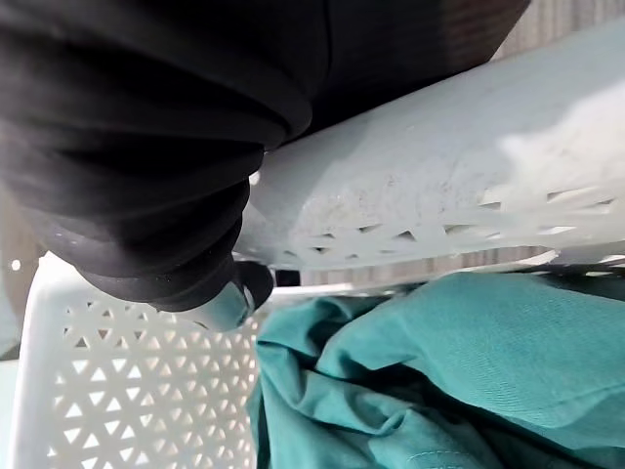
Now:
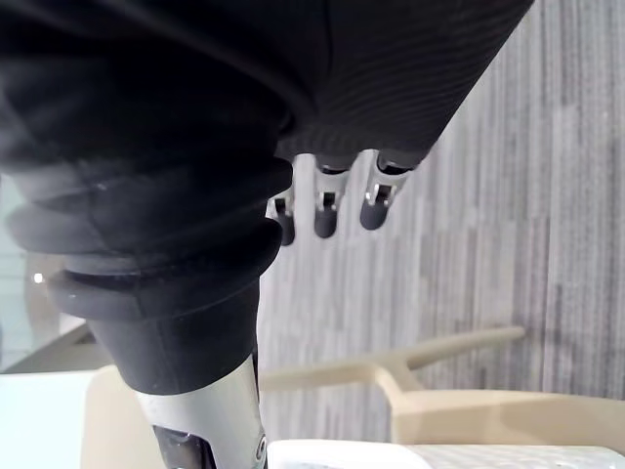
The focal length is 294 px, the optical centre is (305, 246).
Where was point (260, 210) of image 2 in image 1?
on the gripper
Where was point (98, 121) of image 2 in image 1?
on the gripper
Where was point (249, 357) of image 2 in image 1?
on the gripper
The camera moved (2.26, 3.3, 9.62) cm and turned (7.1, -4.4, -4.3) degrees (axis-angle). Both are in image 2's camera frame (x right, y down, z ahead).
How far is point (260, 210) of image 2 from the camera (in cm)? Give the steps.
In image 1: it moves with the camera, so can't triangulate
Depth by eye ≈ 6.9 cm
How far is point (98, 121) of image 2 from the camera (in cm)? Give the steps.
In image 1: it moves with the camera, so can't triangulate
Depth by eye ≈ 4.2 cm
